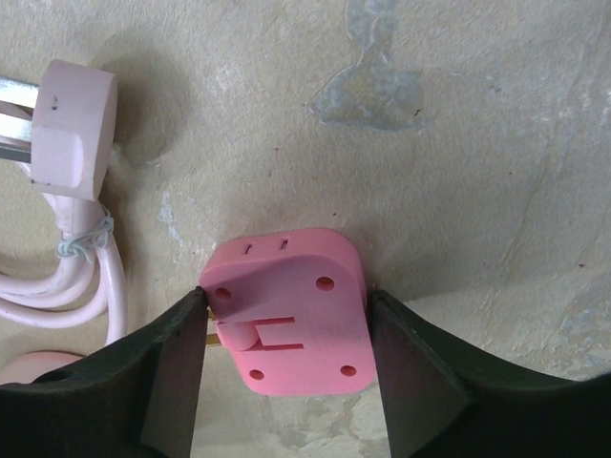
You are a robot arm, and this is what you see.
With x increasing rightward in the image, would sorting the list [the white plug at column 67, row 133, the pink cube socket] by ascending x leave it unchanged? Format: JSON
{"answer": "yes"}
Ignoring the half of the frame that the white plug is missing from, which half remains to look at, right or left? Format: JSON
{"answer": "left"}
